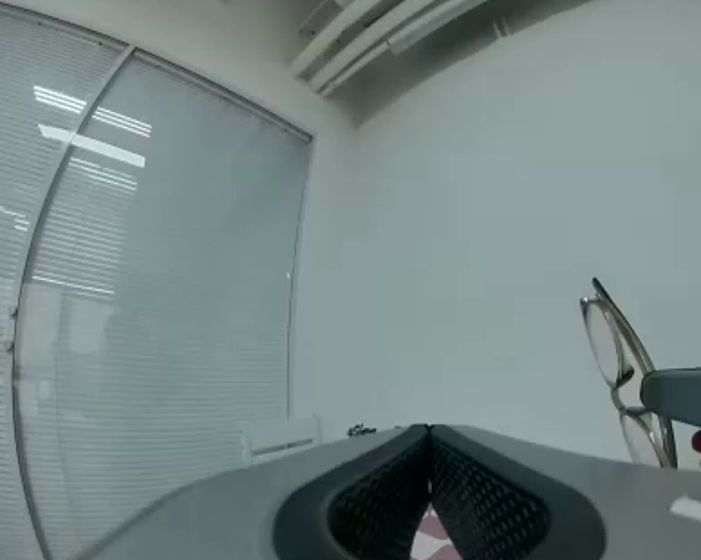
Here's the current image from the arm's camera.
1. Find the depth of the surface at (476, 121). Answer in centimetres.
about 103.8 centimetres
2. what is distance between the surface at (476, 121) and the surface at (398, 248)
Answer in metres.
about 0.679 metres
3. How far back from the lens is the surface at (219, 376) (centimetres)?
about 103.6 centimetres
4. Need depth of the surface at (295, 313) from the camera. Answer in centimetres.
about 129.0 centimetres
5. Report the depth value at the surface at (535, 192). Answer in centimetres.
about 77.1 centimetres
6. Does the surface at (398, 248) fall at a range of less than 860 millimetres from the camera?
no
